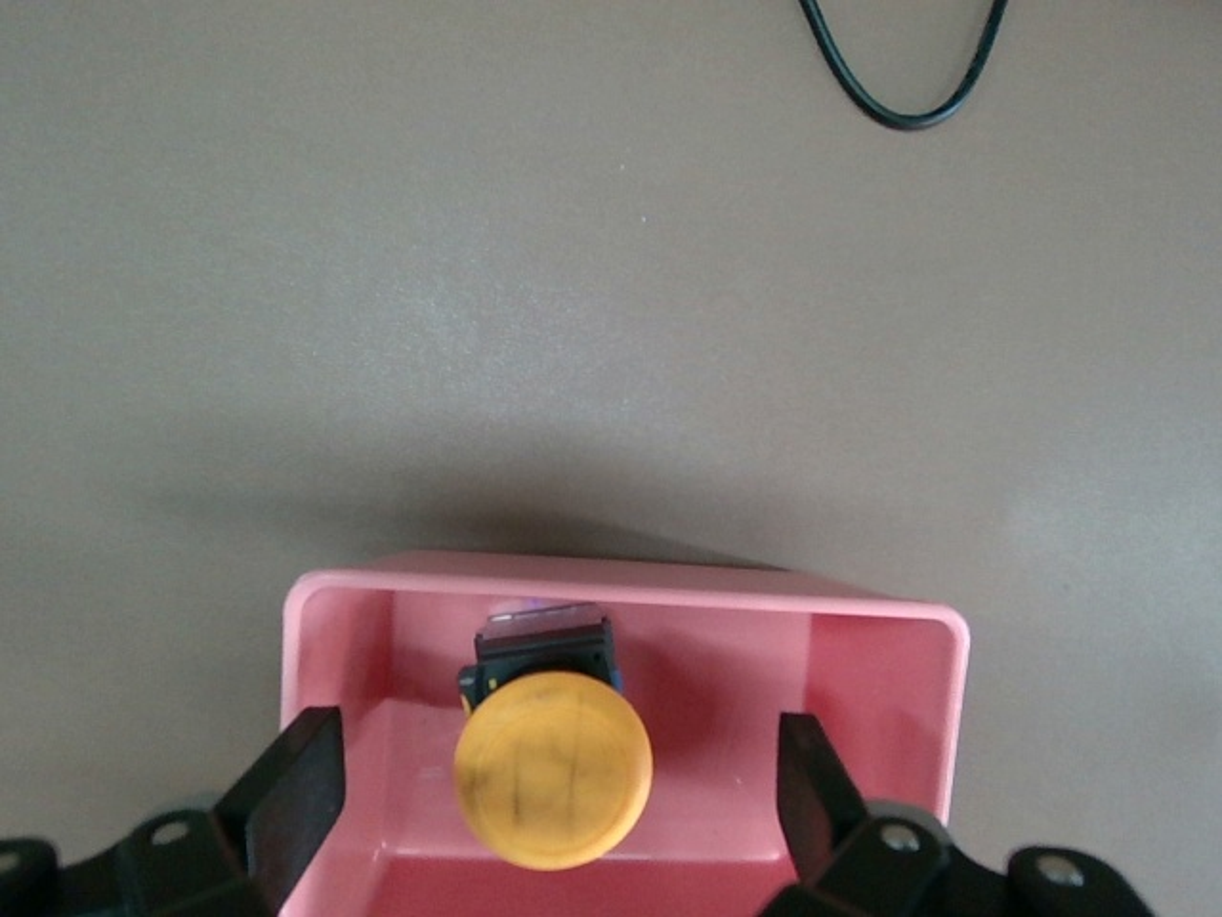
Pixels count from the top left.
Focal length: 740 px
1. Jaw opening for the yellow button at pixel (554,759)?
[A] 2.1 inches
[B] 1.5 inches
B
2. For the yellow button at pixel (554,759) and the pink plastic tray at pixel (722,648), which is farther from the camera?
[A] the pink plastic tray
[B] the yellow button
A
